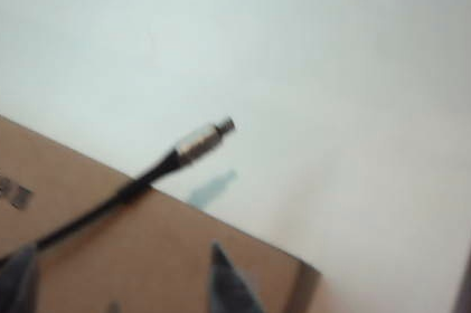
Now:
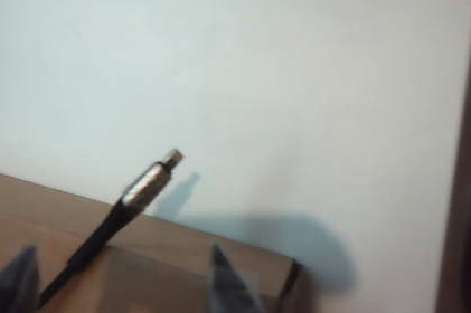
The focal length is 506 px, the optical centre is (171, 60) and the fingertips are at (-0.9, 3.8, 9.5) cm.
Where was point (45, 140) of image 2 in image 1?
[103, 118]
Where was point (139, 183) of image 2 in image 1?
[193, 138]
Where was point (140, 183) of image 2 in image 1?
[194, 138]
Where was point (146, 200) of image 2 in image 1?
[198, 154]
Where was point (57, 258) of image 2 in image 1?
[107, 186]
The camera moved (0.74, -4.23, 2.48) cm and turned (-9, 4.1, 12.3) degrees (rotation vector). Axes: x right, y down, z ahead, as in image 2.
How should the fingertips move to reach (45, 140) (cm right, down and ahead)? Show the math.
Same point in image 1: (103, 118)
Lens distortion: small
Without the rotation = (103, 118) rotated by (9, -4.1, -12.3) degrees = (72, 56)
Disparity in y = 56 − 140 = -84 px
Pixels from centre = 56 − 60 = -4 px
Depth = (focal length × move down − pixels from centre × move ahead) ÷ disparity = (506 × (-4.23) − (-4) × 2.48) ÷ (-84) = (-2140.38 − (-9.92)) ÷ (-84) = -2130.46 ÷ (-84) = 25.4 cm
Right of the camera = (x − centre x) × depth ÷ focal length = (45 − 171) × 25.4 ÷ 506 = -6.3 cm
Down from the camera = (y − centre y) × depth ÷ focal length = (140 − 60) × 25.4 ÷ 506 = 4.0 cm
From the fingertips = (right, down, depth) − fingertips = (-6.3, 4.0, 25.4) − (-0.9, 3.8, 9.5) = (-5.4, 0.2, 15.9) cm
Between the fingers? no
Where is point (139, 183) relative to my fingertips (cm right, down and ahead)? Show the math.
Same point in image 1: (193, 138)
Lens distortion: small
Without the rotation = (193, 138) rotated by (9, -4.1, -12.3) degrees = (164, 56)
Disparity in y = 56 − 183 = -127 px
Pixels from centre = 56 − 60 = -4 px
Depth = (focal length × move down − pixels from centre × move ahead) ÷ disparity = (506 × (-4.23) − (-4) × 2.48) ÷ (-127) = (-2140.38 − (-9.92)) ÷ (-127) = -2130.46 ÷ (-127) = 16.8 cm
Right of the camera = (x − centre x) × depth ÷ focal length = (139 − 171) × 16.8 ÷ 506 = -1.1 cm
Down from the camera = (y − centre y) × depth ÷ focal length = (183 − 60) × 16.8 ÷ 506 = 4.1 cm
From the fingertips = (right, down, depth) − fingertips = (-1.1, 4.1, 16.8) − (-0.9, 3.8, 9.5) = (-0.2, 0.3, 7.3) cm
Between the fingers? no
